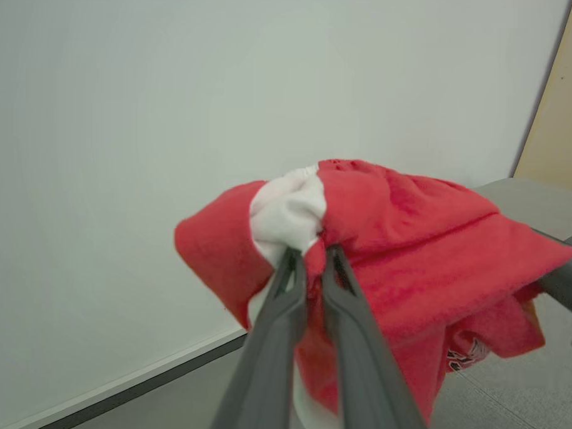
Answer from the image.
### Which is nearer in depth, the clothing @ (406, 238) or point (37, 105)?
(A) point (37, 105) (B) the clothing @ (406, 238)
B

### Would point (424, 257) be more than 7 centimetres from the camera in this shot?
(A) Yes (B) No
A

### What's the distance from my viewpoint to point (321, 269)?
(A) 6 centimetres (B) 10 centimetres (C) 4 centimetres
B

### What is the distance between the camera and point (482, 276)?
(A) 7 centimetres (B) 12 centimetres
B

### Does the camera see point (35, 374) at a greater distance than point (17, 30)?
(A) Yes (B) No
A

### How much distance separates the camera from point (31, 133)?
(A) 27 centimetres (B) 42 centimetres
B

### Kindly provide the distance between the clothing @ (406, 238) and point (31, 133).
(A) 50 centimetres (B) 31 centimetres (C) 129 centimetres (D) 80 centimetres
A

